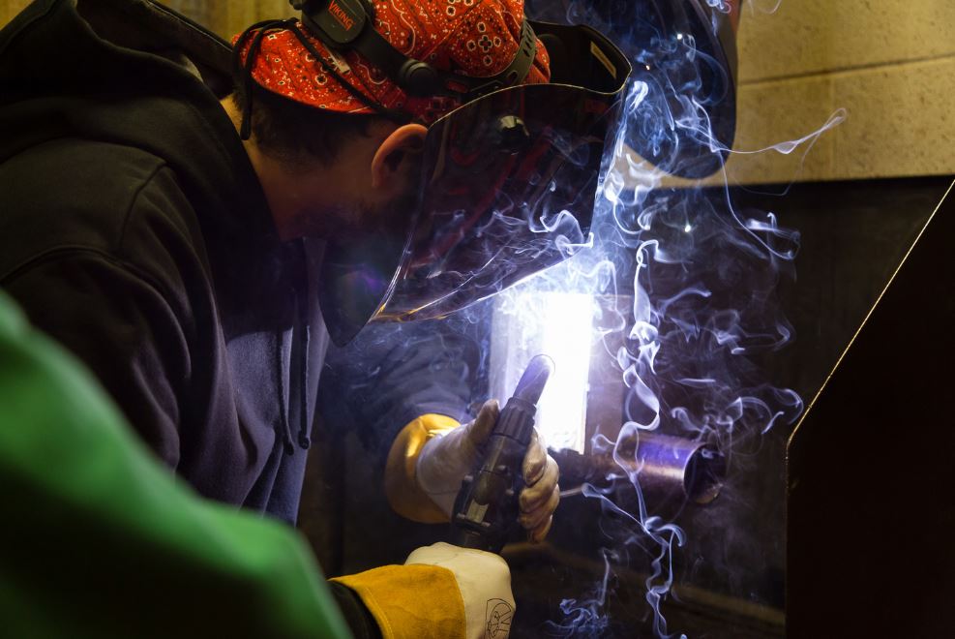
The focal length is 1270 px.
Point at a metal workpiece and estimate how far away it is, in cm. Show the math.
Location: (650, 468)
Endpoints: (557, 462), (724, 471)
Span in the image = √((724 - 557)² + (471 - 462)²) = 167 px
Physical span ≈ 16.0 cm
Distance from the camera = focal length × physical span / span in the image = 1270 × 16.0 / 167 = 121.7 cm
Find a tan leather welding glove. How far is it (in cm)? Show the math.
Location: (455, 458)
Endpoints: (389, 458), (559, 489)
Span in the image = √((559 - 389)² + (489 - 458)²) = 173 px
Physical span ≈ 17.0 cm
Distance from the camera = focal length × physical span / span in the image = 1270 × 17.0 / 173 = 124.8 cm
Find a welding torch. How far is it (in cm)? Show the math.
Location: (499, 468)
Endpoints: (470, 547), (542, 355)
Span in the image = √((542 - 470)² + (547 - 355)²) = 205 px
Physical span ≈ 17.6 cm
Distance from the camera = focal length × physical span / span in the image = 1270 × 17.6 / 205 = 109.0 cm
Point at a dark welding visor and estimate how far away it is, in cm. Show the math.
Location: (489, 194)
Endpoints: (341, 342), (625, 57)
Span in the image = √((625 - 341)² + (342 - 57)²) = 402 px
Physical span ≈ 33.3 cm
Distance from the camera = focal length × physical span / span in the image = 1270 × 33.3 / 402 = 105.2 cm
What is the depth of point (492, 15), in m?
1.011
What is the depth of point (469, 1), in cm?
100.7
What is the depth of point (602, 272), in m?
1.491
